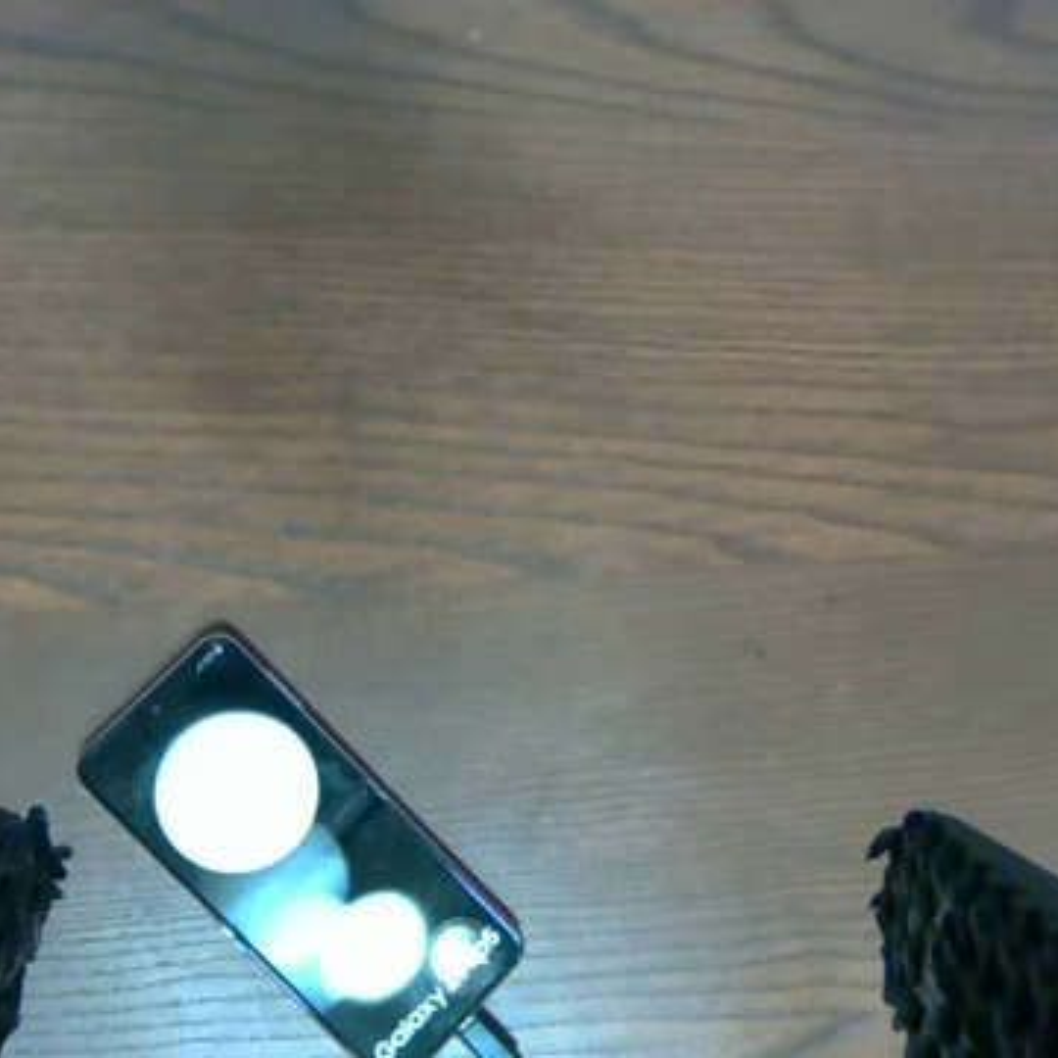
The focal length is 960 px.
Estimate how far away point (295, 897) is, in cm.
33.5
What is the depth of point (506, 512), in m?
0.37
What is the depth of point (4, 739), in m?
0.33
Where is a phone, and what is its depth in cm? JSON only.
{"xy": [216, 765], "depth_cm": 33.4}
